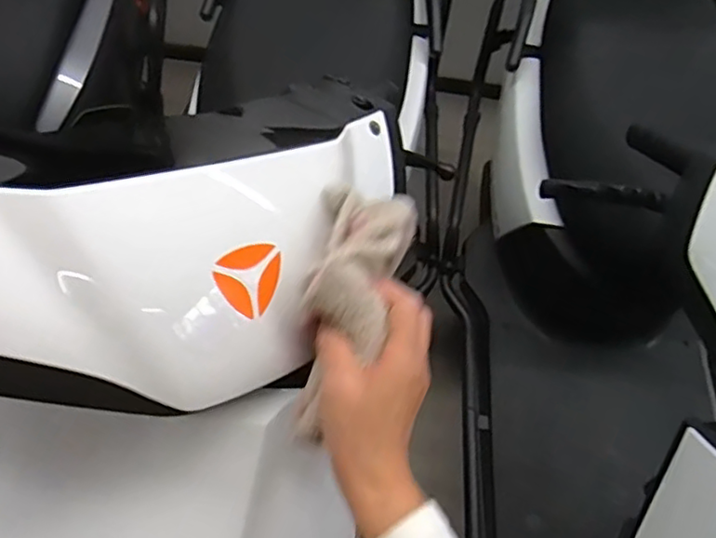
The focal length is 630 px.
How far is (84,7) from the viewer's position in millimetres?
1134

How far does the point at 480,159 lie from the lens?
1.453 m

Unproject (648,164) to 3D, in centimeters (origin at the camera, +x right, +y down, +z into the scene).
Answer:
(42.3, -15.2, 91.1)

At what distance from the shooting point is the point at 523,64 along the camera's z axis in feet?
3.651

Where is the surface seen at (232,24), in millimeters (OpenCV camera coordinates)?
(-199, -389, 998)

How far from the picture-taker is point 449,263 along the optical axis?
1202mm

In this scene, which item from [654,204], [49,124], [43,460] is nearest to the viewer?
[43,460]

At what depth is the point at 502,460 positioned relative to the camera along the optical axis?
1.102m

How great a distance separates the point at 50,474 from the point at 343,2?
33.58 inches

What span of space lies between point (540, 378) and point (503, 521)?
0.862 feet

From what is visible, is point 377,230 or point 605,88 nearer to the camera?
point 377,230

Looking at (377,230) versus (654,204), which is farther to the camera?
(654,204)

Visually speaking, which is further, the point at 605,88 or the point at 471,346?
the point at 471,346

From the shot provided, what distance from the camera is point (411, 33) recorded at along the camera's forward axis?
3.614 ft

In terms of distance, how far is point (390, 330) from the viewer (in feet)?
1.327

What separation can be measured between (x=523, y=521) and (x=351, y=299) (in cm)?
79.0

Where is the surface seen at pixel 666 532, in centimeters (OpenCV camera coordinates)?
(26.5, 22.7, 53.8)

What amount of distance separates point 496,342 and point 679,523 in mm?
656

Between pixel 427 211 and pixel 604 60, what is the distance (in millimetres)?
394

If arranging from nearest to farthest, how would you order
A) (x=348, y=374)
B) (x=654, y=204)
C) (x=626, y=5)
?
(x=348, y=374) → (x=654, y=204) → (x=626, y=5)

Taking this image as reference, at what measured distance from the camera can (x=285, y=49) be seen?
98.0cm

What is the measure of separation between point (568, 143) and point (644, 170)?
13.1cm

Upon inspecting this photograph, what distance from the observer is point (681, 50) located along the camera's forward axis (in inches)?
36.61
